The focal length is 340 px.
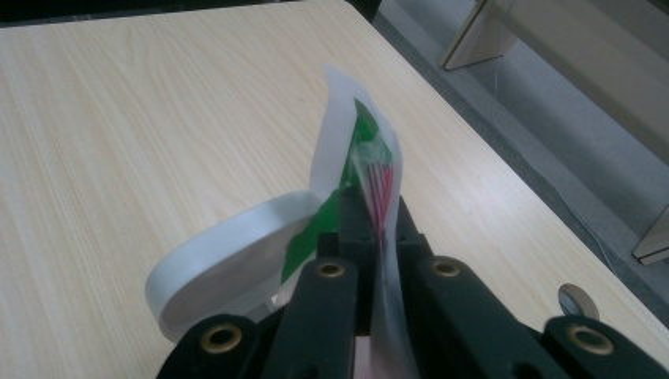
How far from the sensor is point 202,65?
394 millimetres

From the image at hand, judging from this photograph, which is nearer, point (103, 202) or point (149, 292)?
point (149, 292)

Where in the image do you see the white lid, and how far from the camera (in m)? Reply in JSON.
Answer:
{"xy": [237, 253], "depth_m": 0.106}

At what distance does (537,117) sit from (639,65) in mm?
581

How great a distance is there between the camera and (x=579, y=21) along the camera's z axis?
3.816 ft

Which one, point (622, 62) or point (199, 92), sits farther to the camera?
point (622, 62)

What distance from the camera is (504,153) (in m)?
1.45

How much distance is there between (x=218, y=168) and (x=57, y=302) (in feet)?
0.52

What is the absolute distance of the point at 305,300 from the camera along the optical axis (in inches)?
2.39

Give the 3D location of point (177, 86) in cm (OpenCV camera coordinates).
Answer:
(-16.8, -11.1, 36.8)

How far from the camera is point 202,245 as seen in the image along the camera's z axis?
0.10 m

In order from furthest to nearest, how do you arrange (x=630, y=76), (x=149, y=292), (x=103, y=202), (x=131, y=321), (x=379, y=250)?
1. (x=630, y=76)
2. (x=103, y=202)
3. (x=131, y=321)
4. (x=149, y=292)
5. (x=379, y=250)

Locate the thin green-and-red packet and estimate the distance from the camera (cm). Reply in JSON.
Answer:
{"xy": [366, 158], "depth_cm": 10.0}

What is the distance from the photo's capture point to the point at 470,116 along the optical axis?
5.011 ft

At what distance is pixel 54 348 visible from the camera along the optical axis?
22.1cm

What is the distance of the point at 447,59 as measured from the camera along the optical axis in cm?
160.8

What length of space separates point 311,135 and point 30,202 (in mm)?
252

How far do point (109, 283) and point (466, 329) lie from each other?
0.28 m

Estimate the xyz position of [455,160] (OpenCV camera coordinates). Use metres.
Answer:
(0.151, -0.036, 0.428)
